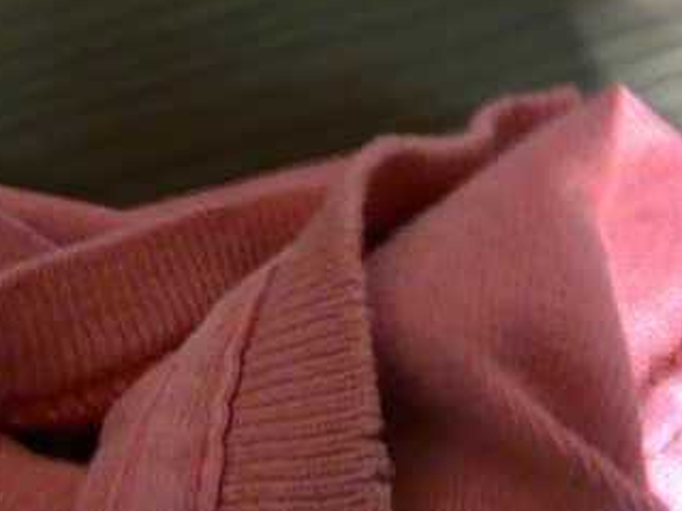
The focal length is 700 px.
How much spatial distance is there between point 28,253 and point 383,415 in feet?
0.180

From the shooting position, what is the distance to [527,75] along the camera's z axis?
11.7 centimetres

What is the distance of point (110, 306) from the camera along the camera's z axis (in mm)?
78

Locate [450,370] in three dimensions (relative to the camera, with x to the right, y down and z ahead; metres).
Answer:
(0.010, 0.011, 0.065)

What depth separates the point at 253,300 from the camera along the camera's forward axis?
0.224 ft

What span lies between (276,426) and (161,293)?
26mm

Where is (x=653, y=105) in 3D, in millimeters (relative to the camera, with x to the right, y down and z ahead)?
(54, -26, 125)

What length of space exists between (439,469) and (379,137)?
62 mm

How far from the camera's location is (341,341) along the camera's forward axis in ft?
0.208

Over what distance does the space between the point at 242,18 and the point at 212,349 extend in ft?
0.184

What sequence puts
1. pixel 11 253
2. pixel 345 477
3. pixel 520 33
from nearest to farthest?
pixel 345 477 < pixel 11 253 < pixel 520 33

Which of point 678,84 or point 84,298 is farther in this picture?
point 678,84

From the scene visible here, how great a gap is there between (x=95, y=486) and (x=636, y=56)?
108 mm

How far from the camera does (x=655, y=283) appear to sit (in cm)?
9.5

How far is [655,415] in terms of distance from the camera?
10.1 centimetres

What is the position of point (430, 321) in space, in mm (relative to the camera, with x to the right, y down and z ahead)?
(8, 6, 67)

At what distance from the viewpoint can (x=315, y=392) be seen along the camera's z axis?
0.062 m

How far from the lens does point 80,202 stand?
10.2 centimetres

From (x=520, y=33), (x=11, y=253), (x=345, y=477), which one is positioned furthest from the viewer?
(x=520, y=33)

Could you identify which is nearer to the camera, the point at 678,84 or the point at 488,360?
the point at 488,360

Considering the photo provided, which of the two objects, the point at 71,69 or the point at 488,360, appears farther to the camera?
the point at 71,69

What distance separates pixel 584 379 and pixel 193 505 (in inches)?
1.46

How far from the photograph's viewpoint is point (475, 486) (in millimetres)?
63
